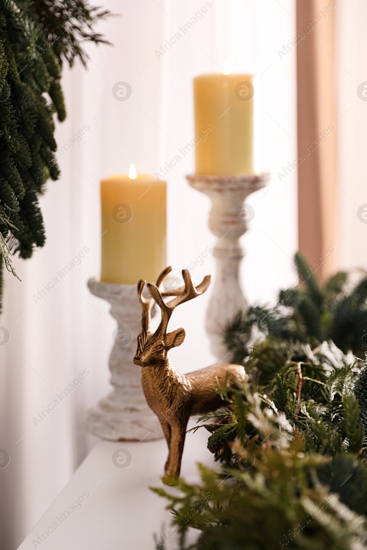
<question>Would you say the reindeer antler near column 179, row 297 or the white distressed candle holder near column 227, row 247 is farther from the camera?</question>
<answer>white distressed candle holder</answer>
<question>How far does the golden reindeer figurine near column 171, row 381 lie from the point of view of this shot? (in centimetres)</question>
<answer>68.1</answer>
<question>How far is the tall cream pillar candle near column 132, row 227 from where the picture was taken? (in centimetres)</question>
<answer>79.0</answer>
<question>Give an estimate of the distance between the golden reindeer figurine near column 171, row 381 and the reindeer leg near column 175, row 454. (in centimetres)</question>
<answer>7.1</answer>
